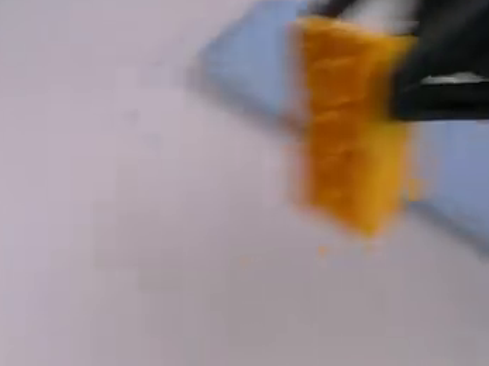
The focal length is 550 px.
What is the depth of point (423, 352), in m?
0.397
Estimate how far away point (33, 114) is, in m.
0.408
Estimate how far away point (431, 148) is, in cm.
57.6
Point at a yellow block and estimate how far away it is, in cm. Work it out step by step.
Pixel: (358, 176)
Opposite edges: (356, 26), (360, 233)
Span in the image = sqrt((360 - 356)^2 + (233 - 26)^2) = 207 px
True span ≈ 5.8 cm
Depth = focal length * true span / span in the image = 550 * 5.8 / 207 = 15.4 cm
